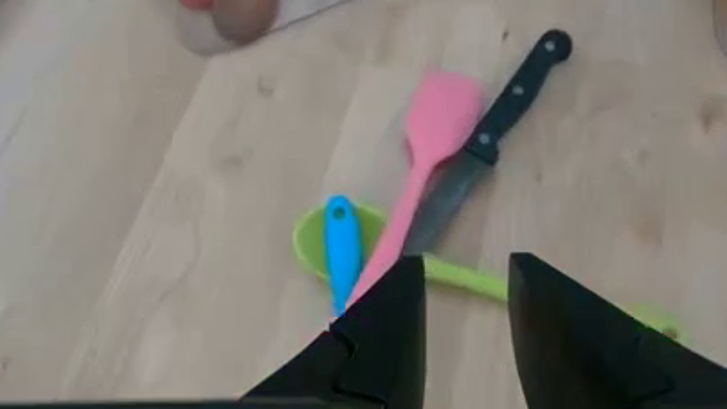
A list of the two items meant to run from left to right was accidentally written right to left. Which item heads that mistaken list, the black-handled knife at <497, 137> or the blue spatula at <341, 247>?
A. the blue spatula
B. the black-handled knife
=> B
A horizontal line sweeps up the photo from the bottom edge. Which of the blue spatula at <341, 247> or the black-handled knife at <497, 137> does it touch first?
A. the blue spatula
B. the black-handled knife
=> A
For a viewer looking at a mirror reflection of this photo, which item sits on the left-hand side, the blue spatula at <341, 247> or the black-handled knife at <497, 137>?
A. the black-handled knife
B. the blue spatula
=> A
